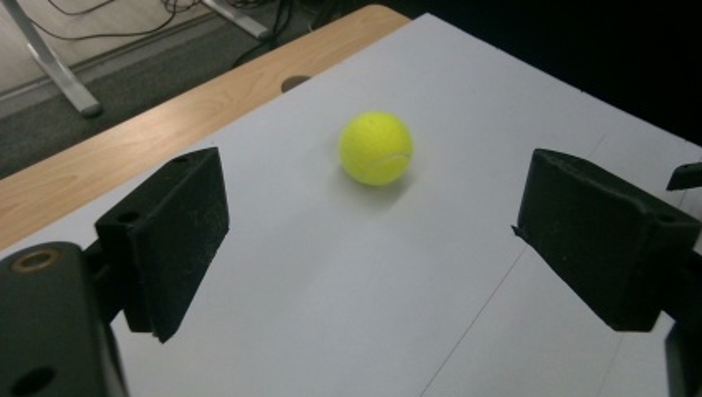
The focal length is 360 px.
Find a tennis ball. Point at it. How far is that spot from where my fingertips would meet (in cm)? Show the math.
Where the fingertips would meet: at (366, 182), depth: about 10.8 cm
Tennis ball: at (376, 139), depth: about 30.0 cm
Forward = object depth - fingertip depth = 30.0 - 10.8 = 19.2 cm
Right of the fingertips: about 1.7 cm
Down from the fingertips: about -4.4 cm
Distance = sqrt(forward^2 + right^2 + down^2) = sqrt(19.2^2 + 1.7^2 + (-4.4)^2) = 19.8 cm
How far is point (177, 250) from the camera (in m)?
0.08
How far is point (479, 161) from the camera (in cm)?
37.7
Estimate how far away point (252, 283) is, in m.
0.28
